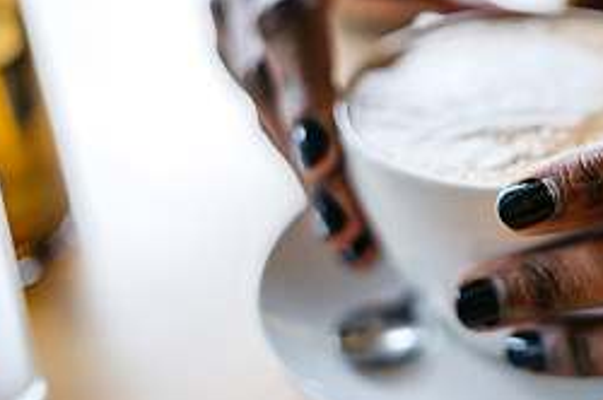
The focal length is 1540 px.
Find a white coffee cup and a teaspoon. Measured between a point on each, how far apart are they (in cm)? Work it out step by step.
White coffee cup: at (466, 208), depth ≈ 41.9 cm
Teaspoon: at (382, 333), depth ≈ 45.8 cm
Gap across the image ≈ 4.8 cm
Depth gap = 45.8 − 41.9 = 3.9 cm
Straight-line distance = √(gap across the image² + depth gap²) = √(4.8² + 3.9²) = 6.2 cm
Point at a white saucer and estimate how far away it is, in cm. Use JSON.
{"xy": [432, 379], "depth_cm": 44.1}
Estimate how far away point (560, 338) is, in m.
0.425
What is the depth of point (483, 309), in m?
0.422
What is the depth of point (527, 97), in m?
0.460
